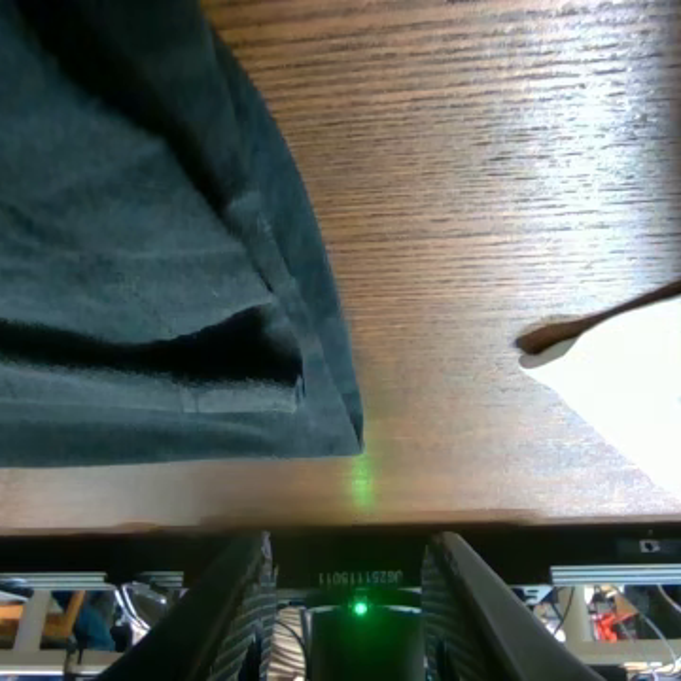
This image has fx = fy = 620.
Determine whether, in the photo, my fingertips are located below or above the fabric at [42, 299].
below

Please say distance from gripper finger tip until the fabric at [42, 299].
8 cm

